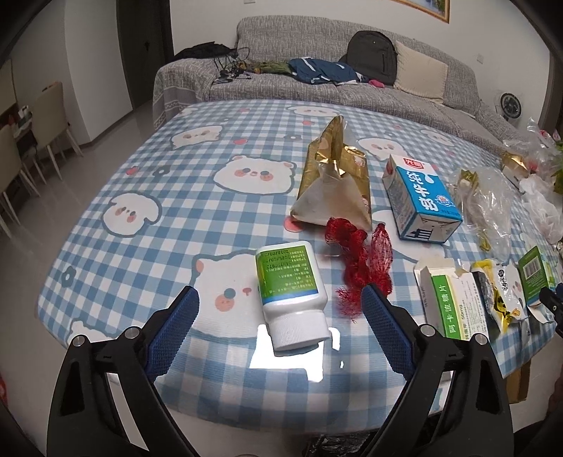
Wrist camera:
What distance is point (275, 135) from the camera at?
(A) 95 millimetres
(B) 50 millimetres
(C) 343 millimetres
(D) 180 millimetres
C
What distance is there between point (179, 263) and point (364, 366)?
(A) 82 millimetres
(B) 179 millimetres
B
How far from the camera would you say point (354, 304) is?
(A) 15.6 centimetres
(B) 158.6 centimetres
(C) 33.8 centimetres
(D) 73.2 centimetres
A
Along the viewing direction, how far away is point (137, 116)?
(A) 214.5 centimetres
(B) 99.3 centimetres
A
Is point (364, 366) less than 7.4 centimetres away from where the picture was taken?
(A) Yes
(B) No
B
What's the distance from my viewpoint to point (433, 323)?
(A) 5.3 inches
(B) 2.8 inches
A
